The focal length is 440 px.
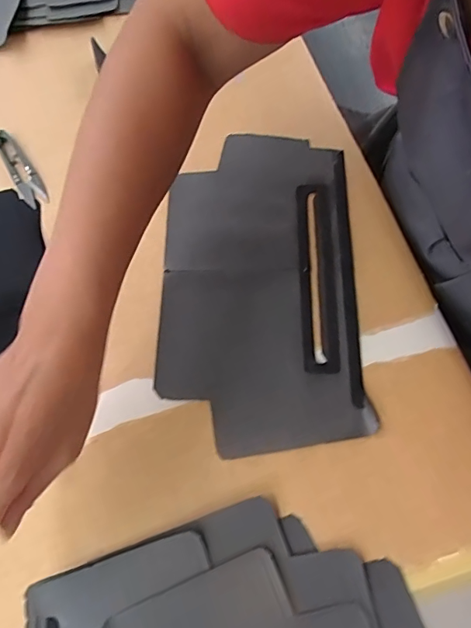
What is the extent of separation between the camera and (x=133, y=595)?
1.018 feet

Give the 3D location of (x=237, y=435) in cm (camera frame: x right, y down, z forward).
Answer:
(0.1, 9.4, 34.6)

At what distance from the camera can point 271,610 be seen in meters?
0.30

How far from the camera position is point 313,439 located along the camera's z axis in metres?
0.34

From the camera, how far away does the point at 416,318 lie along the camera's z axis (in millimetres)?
362

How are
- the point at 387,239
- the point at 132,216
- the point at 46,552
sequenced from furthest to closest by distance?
the point at 387,239, the point at 46,552, the point at 132,216

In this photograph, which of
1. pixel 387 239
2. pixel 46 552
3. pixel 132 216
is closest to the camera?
pixel 132 216

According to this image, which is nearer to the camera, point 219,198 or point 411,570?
point 411,570

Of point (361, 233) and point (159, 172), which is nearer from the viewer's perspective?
point (159, 172)

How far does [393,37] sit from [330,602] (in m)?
0.38

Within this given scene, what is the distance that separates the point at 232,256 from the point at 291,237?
5.6 cm

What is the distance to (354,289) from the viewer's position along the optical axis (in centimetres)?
37.6

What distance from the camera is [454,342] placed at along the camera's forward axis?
14.07 inches

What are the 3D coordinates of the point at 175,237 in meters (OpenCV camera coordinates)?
(-0.054, -0.070, 0.400)

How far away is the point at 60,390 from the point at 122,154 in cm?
15.6

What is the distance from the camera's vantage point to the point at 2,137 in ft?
1.47

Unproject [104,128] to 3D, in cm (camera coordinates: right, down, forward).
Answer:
(-8.7, -12.3, 28.9)

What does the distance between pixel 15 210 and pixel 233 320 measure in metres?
0.24

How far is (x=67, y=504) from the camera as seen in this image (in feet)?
1.11

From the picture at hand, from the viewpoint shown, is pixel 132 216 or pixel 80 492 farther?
pixel 80 492

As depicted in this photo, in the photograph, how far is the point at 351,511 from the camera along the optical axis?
32.3 cm

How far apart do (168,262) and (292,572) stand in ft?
0.84

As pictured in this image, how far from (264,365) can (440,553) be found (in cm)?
17.7
